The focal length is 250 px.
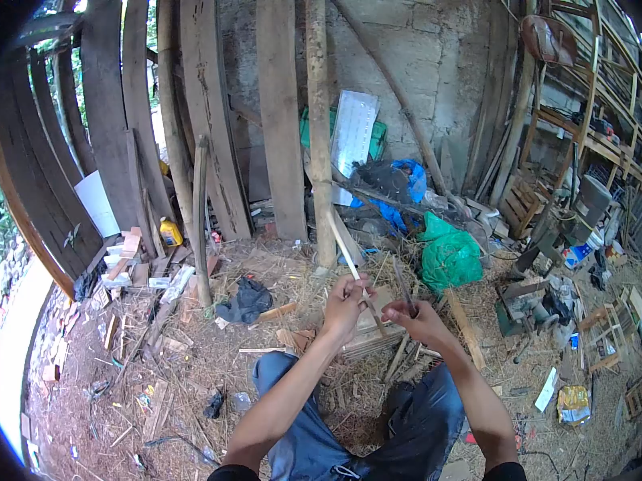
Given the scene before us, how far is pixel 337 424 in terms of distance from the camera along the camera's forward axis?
2.277ft

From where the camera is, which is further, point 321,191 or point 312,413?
point 321,191

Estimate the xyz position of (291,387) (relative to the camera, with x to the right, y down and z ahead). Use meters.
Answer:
(-0.049, 0.224, 0.327)

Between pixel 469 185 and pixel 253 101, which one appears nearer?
pixel 253 101

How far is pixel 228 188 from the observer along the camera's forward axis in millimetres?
1202

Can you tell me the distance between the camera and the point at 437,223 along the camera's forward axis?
1055 millimetres

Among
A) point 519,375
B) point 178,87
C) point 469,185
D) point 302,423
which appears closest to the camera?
point 302,423

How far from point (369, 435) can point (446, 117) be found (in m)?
1.76

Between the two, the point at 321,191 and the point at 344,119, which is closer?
the point at 321,191

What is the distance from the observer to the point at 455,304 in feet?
3.03

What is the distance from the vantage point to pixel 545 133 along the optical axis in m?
1.25

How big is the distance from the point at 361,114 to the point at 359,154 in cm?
24.1

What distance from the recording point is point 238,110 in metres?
1.10

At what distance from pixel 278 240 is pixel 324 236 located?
367mm

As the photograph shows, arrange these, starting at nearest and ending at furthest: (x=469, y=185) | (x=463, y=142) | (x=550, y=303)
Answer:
(x=550, y=303) < (x=463, y=142) < (x=469, y=185)

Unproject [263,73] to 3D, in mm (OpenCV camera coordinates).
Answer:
(-261, -732, 887)

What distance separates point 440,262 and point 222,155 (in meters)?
1.14

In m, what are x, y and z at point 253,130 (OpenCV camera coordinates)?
(-0.440, -0.707, 1.432)

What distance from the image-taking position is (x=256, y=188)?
1.41m

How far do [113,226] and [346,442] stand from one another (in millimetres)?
1778

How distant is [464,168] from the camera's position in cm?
146.0

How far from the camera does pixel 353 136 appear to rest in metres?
1.31

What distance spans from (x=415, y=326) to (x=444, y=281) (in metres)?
0.71
